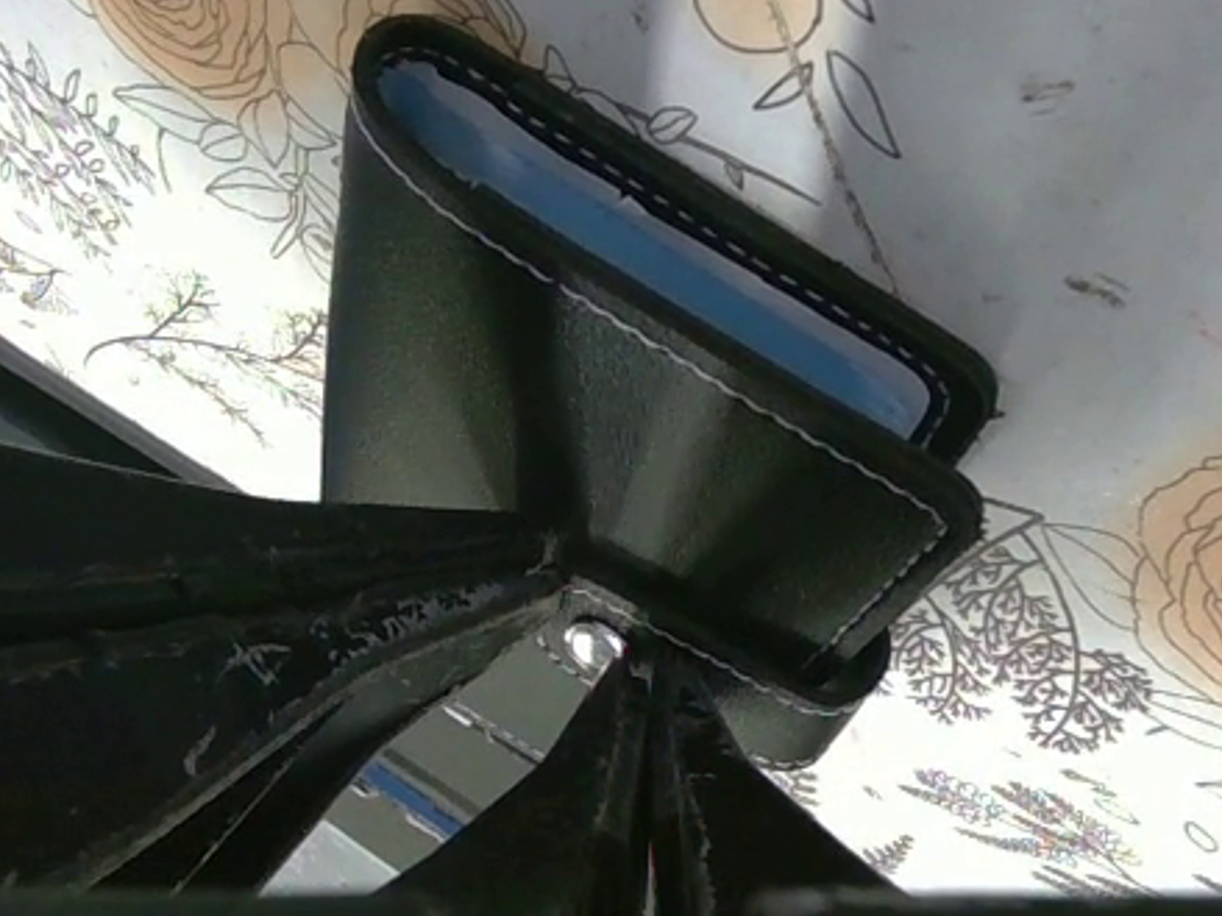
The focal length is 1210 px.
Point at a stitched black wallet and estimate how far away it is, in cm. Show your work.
Location: (616, 368)
Edges: (339, 232), (931, 583)
Size in pixels = √((931 − 339)² + (583 − 232)²) = 688 px
Real size ≈ 7.1 cm
Depth = focal length × real size ÷ size in pixels = 1210 × 7.1 ÷ 688 = 12.5 cm
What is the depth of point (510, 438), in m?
0.13
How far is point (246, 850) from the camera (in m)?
0.13
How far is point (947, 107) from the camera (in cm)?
10.1
